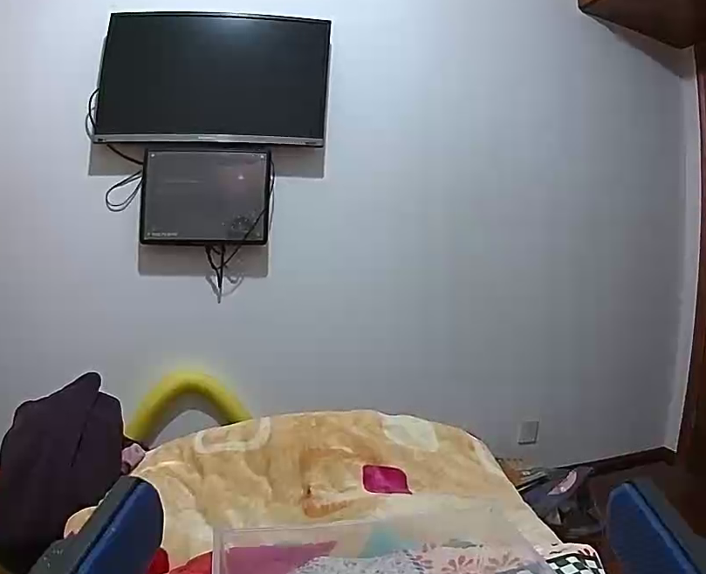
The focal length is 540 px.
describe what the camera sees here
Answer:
A room with two dark screens on a pale wall, a yellowish blanket and a clear plastic container in front, dark fabric and a curved yellow tube at left, and blue gripper fingers at the bottom edges.
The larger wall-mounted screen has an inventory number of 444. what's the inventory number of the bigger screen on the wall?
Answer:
The bigger screen's inventory number is 444.
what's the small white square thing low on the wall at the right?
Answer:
It looks like a wall outlet or switch plate.
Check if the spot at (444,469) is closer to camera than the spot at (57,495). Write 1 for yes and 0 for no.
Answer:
0
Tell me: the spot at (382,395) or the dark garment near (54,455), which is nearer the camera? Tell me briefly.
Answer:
Closer: the dark garment near (54,455)
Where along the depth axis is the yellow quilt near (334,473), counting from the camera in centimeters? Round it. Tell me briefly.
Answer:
90 cm from the camera.
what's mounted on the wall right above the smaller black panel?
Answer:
a large flat screen
